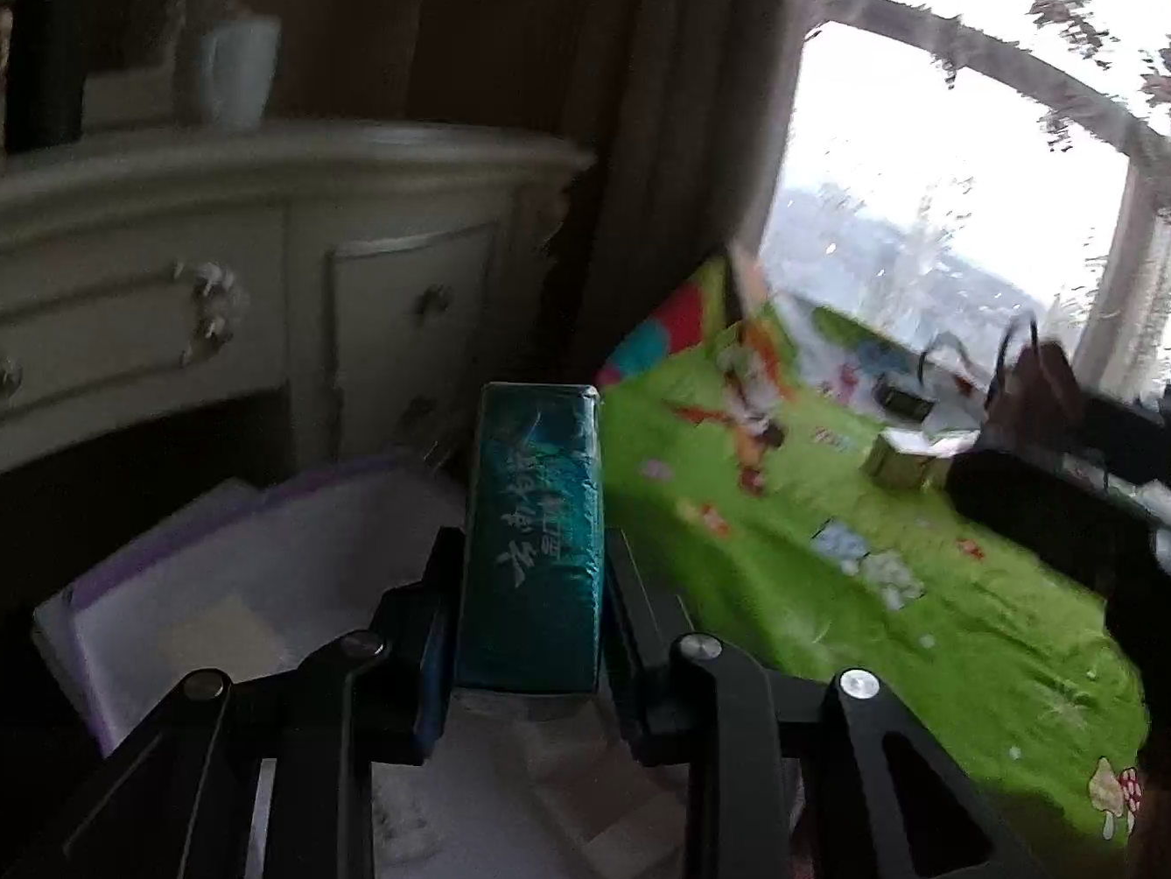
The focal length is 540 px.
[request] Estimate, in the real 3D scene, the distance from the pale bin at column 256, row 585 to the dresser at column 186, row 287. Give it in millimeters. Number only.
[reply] 206
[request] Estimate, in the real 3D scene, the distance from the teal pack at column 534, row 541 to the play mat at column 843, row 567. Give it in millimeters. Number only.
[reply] 321
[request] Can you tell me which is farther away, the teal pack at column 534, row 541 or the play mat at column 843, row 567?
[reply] play mat
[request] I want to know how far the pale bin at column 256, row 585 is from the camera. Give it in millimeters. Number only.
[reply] 297
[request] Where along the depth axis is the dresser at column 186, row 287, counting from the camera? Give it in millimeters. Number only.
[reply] 315
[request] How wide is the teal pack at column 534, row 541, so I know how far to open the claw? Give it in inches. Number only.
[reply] 1.0
